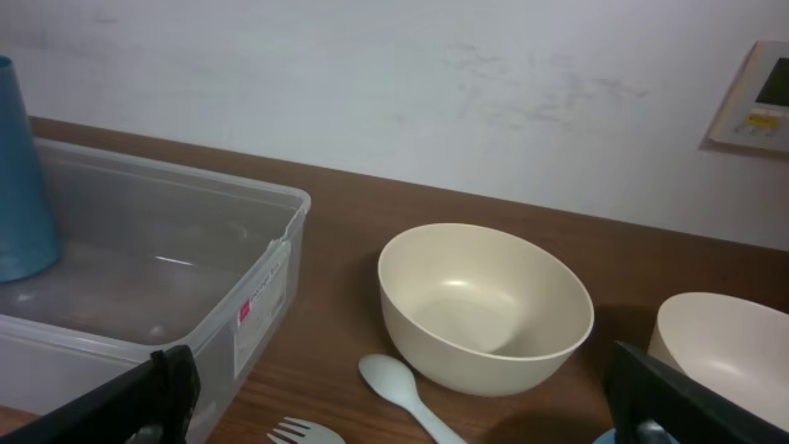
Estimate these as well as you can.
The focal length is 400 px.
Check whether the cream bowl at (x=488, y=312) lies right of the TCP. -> Yep.
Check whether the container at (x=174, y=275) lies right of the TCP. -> Nope.
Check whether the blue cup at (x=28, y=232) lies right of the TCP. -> Nope.
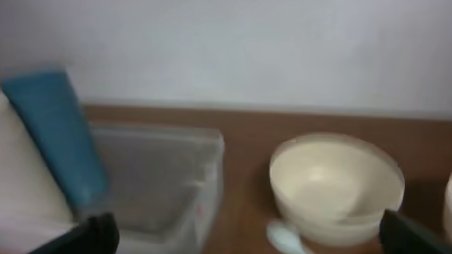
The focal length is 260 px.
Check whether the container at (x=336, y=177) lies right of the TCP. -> Yep.
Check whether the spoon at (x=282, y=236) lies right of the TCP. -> Yep.
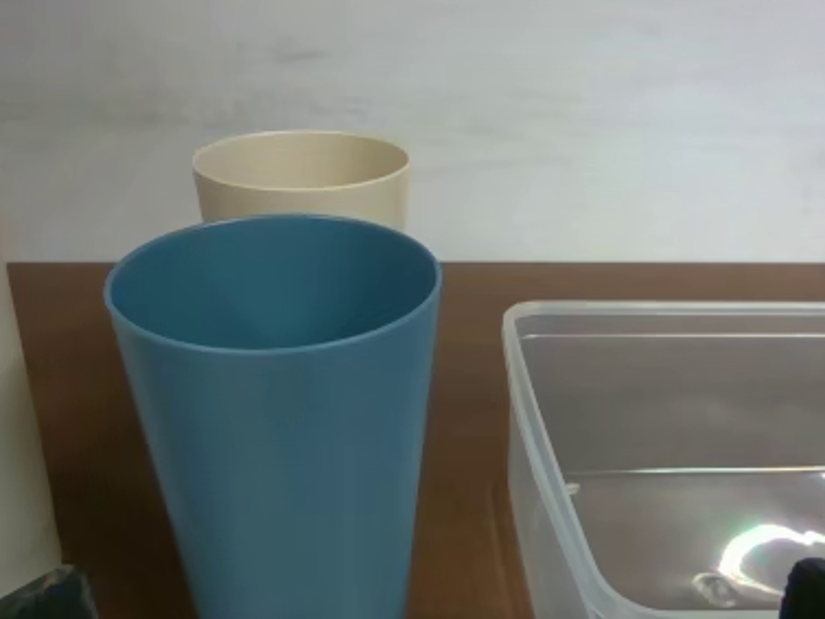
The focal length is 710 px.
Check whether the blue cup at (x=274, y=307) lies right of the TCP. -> Nope.
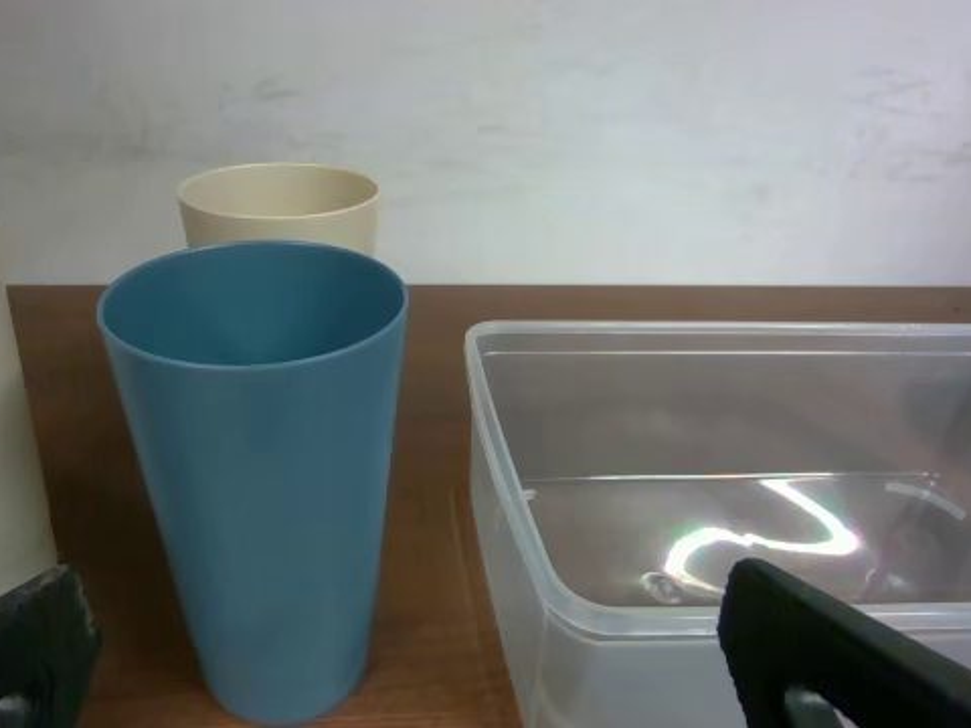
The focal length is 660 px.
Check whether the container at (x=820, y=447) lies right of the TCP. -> Yep.
